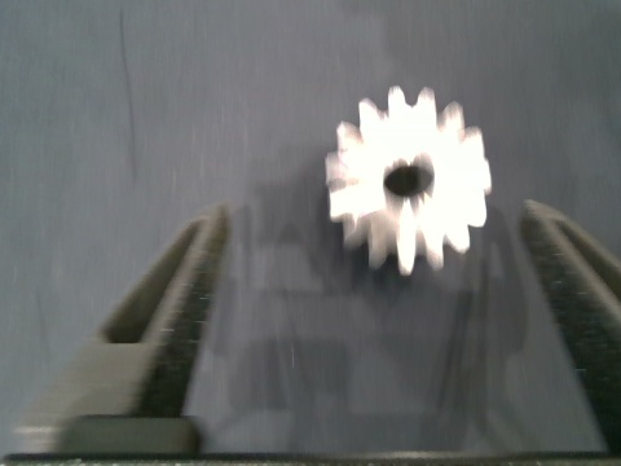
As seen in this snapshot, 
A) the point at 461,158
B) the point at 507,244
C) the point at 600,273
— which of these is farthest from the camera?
the point at 507,244

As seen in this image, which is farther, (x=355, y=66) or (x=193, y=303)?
(x=355, y=66)

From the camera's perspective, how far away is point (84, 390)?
70 mm

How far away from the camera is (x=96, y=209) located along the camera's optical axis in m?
0.165

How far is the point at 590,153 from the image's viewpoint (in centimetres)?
14.7

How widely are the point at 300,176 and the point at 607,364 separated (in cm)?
11.0

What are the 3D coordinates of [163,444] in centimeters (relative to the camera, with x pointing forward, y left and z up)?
(6.2, 2.1, -3.1)

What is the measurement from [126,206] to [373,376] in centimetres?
11.5

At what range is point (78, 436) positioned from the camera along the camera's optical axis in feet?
0.206

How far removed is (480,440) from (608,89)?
14.2 cm

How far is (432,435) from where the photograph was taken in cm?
16.4

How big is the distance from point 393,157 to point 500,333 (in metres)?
0.082

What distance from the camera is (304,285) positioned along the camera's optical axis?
161mm

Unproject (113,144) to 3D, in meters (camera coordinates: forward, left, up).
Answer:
(0.161, 0.073, 0.033)

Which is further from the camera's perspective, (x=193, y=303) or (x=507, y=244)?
(x=507, y=244)

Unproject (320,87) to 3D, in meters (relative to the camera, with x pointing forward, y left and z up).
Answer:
(0.152, -0.004, 0.053)

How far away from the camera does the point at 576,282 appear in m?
0.090

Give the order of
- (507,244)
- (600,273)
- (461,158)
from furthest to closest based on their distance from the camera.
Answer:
(507,244)
(461,158)
(600,273)

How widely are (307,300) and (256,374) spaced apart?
0.036m

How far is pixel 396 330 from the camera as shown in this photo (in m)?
0.161

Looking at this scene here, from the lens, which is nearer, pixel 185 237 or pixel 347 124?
pixel 185 237

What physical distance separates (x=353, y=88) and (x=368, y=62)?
0.010 metres

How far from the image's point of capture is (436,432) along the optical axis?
0.539ft
